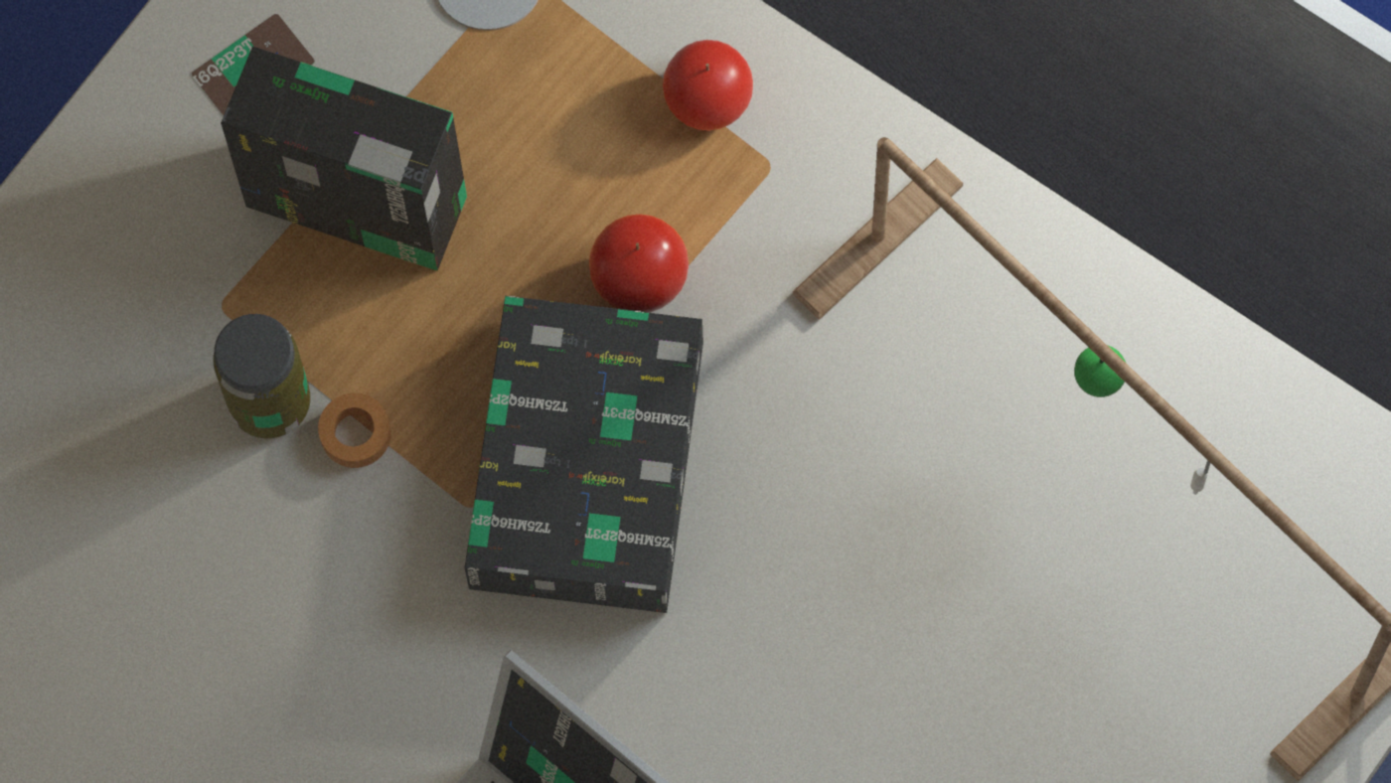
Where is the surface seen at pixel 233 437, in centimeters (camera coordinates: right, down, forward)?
(-36.1, 3.6, 374.8)

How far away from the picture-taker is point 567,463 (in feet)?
12.047

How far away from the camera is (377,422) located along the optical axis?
3.729m

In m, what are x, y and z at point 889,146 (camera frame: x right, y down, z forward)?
(0.145, -0.183, 3.578)

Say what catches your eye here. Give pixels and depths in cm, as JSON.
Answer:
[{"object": "ball", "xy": [1096, 375], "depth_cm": 355.3}, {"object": "box", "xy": [584, 454], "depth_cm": 367.4}]

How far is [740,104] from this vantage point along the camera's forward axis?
3778 millimetres

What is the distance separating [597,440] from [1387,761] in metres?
0.981

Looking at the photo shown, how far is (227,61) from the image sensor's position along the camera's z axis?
12.610 ft

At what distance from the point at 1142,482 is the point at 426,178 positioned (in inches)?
23.89

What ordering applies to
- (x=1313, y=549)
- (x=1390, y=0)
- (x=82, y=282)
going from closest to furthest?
(x=1313, y=549) < (x=82, y=282) < (x=1390, y=0)

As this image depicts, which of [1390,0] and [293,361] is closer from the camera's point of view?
[293,361]

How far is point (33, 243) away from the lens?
149.57 inches

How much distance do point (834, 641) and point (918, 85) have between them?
0.818 meters

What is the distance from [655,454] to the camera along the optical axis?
12.051ft

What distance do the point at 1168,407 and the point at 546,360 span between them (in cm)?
49.9

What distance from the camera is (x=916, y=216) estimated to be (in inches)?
148.94

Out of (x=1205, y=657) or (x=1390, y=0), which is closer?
(x=1205, y=657)

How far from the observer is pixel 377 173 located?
3613 mm
